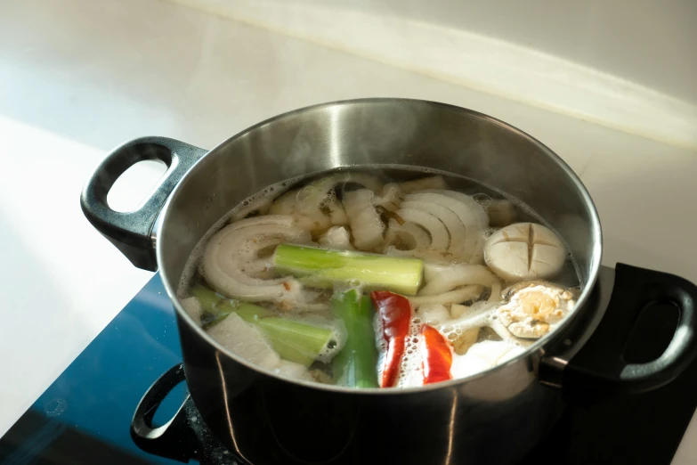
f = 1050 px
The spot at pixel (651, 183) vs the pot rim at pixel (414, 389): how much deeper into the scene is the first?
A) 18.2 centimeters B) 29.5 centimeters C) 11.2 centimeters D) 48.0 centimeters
B

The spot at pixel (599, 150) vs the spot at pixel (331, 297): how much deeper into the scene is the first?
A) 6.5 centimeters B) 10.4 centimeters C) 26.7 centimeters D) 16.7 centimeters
D

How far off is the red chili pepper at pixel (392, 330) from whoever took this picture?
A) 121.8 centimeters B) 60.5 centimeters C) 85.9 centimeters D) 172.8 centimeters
B

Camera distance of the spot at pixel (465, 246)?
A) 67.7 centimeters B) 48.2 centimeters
A

